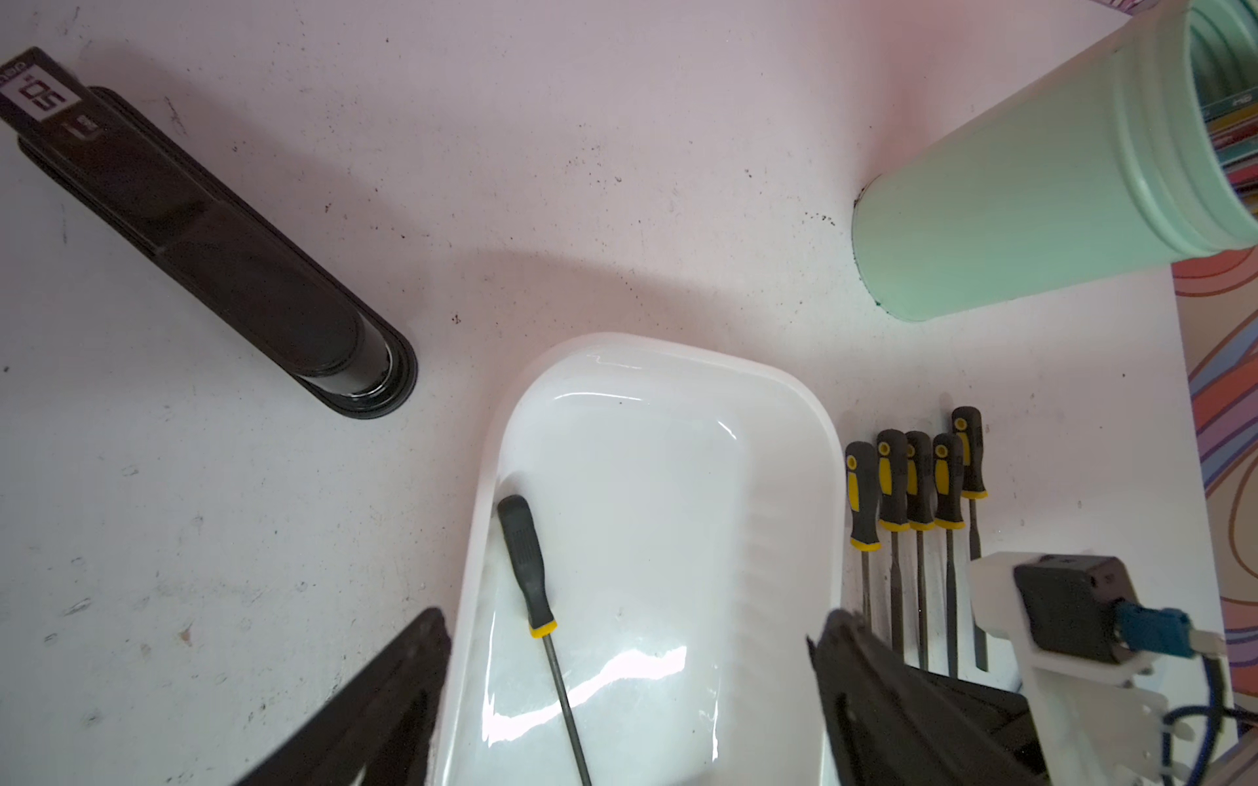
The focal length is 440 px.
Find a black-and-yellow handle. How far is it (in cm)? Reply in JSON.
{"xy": [513, 509], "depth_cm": 20.7}
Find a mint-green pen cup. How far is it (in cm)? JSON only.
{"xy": [1076, 187], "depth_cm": 19.6}
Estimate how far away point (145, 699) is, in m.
0.169
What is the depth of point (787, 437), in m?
0.229
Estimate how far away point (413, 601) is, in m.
0.201
